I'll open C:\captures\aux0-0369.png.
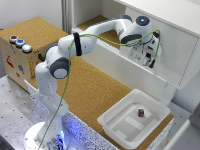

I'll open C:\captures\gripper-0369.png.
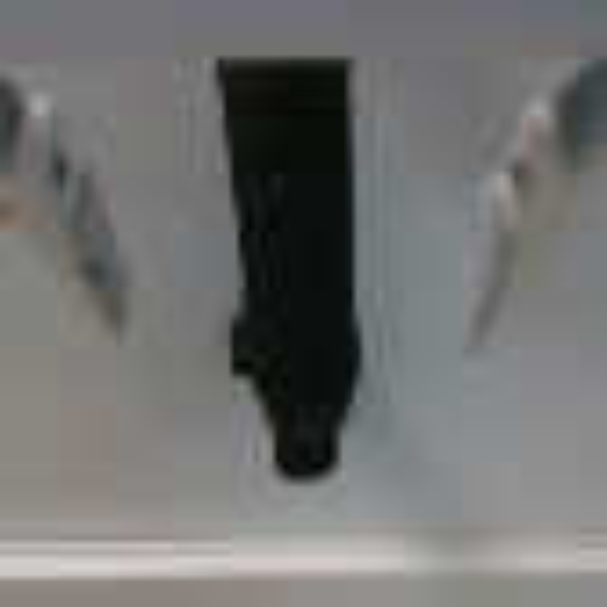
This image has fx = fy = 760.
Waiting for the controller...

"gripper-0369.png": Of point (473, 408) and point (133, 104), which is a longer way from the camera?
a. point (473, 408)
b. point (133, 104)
a
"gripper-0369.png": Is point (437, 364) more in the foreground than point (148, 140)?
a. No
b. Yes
a
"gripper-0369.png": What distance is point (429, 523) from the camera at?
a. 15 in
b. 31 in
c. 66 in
a
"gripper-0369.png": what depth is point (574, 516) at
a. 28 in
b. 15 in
b
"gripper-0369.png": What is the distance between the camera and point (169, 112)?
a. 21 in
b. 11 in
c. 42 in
b
